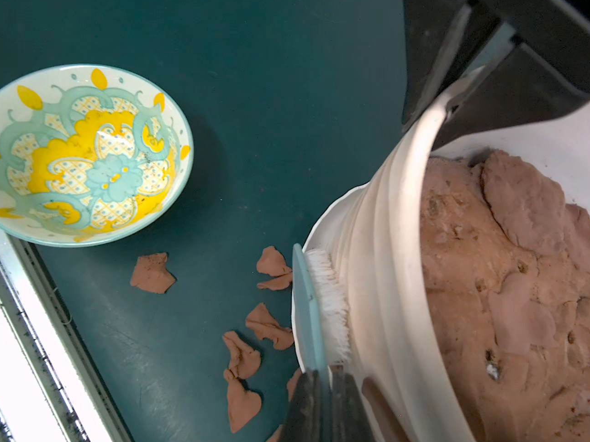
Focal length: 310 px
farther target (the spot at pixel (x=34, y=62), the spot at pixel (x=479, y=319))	spot at pixel (x=34, y=62)
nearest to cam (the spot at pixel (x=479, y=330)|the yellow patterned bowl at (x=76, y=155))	spot at pixel (x=479, y=330)
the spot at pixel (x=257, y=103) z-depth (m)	0.316
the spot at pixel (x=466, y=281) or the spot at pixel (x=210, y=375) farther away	spot at pixel (x=210, y=375)
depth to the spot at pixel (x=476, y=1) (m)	0.084
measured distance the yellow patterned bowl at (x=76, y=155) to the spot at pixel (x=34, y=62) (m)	0.102
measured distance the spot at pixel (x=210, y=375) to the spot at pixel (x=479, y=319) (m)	0.186
